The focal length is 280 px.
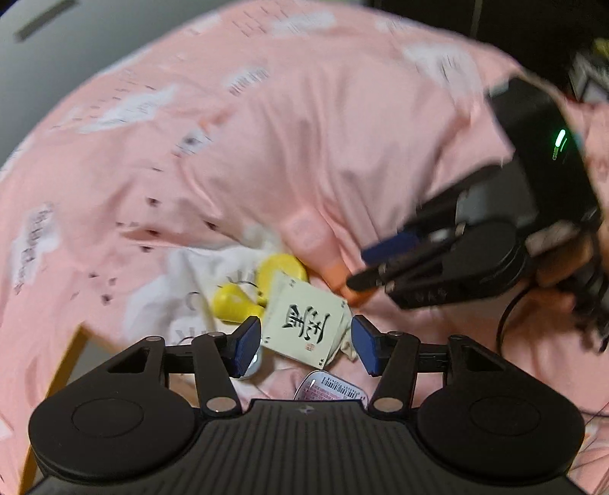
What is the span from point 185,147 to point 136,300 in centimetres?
19.9

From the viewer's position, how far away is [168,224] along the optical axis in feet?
0.93

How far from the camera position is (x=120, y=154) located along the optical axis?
366 mm

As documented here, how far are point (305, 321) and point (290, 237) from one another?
8.0cm

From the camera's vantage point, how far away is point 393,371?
0.08 m

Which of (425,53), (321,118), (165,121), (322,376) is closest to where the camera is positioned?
(322,376)

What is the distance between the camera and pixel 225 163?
28.5cm

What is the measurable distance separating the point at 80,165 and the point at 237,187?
30.5 cm

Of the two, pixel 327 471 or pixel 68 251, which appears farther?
pixel 68 251

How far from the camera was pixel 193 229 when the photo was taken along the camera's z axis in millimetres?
291

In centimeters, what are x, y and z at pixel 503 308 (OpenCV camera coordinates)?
(18.1, 5.1, 21.4)

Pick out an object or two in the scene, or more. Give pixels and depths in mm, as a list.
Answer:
- cream ink box (304, 324): 234 mm
- barcode (331, 387): 213 mm

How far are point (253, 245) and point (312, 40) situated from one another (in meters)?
0.58

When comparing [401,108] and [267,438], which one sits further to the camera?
[401,108]

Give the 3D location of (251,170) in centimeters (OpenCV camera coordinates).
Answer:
(-5.7, -8.7, 28.3)

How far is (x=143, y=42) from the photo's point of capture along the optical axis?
4.062 ft

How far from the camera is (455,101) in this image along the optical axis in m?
0.23

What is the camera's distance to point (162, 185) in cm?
28.9
